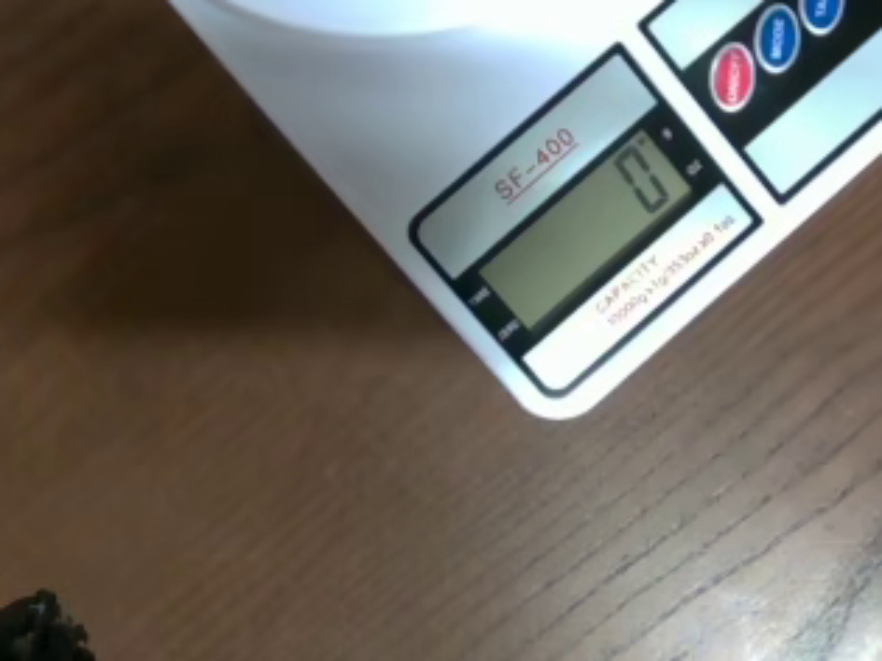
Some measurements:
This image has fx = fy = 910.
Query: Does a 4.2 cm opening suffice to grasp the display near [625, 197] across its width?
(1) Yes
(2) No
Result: (1)
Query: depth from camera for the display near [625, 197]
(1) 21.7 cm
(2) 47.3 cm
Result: (1)
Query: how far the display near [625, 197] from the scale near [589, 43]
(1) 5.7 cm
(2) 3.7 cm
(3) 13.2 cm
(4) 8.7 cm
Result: (2)
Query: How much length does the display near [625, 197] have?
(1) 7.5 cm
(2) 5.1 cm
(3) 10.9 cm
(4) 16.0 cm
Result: (2)
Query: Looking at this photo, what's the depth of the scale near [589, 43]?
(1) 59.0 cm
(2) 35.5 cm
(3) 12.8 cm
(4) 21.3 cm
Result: (4)
